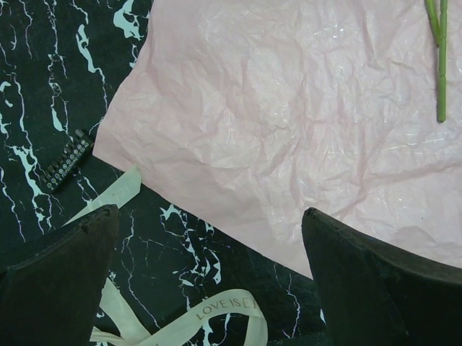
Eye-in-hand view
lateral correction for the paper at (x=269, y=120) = right
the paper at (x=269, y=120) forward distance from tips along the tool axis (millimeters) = 147
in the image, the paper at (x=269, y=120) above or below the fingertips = above
